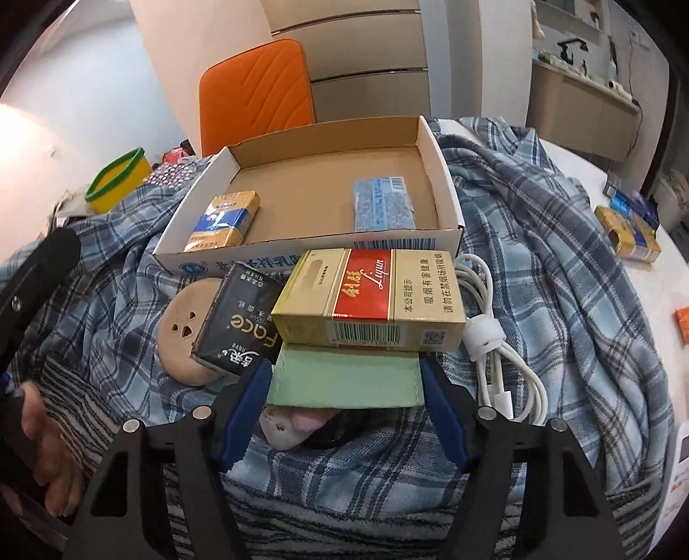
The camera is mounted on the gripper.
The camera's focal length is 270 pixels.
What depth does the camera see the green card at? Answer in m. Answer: It's 0.117 m away.
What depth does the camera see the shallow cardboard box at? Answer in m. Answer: It's 0.270 m away.
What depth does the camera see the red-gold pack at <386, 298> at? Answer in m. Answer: It's 0.118 m away.
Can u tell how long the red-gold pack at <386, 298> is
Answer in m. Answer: Around 0.085 m long.
